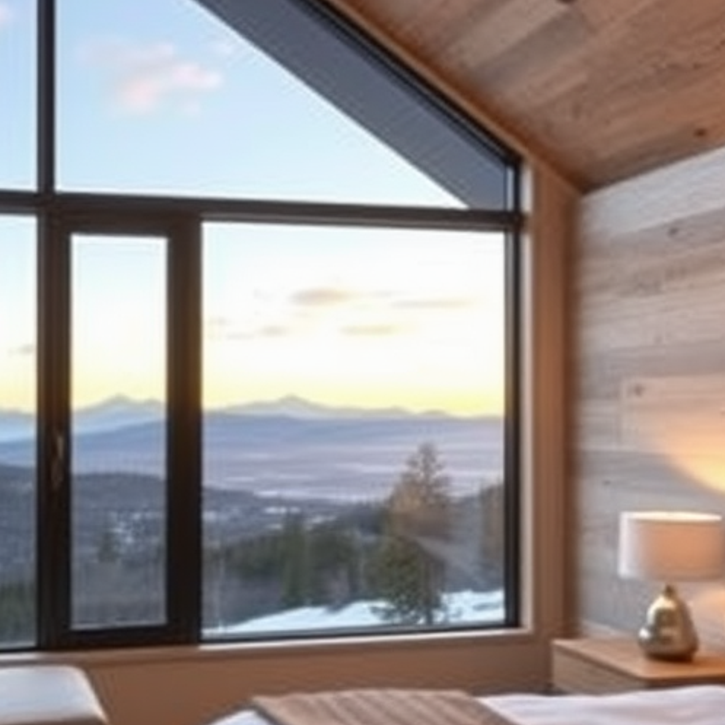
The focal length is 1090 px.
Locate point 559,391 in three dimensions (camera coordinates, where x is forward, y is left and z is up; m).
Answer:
(4.86, -0.84, -0.13)

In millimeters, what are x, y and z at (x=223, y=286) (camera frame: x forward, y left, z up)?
(4431, 568, 307)

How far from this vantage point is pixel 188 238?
435 centimetres

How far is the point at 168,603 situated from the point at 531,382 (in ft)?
5.96

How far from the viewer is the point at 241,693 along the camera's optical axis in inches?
167

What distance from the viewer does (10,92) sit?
13.5 feet

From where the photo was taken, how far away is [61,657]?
400 centimetres

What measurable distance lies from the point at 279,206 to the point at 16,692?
86.0 inches

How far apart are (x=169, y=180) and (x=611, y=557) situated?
233 cm

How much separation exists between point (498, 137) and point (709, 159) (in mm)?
993

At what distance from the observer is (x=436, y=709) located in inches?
97.5

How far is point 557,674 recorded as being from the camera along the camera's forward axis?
397 cm

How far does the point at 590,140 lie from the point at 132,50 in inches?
72.3

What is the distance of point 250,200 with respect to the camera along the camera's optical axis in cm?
443

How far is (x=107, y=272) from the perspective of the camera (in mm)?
4235

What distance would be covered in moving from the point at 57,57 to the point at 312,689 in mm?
2678

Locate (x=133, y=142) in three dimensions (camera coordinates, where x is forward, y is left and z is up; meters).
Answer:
(4.28, 0.91, 0.87)

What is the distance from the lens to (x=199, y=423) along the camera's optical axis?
4.33 meters
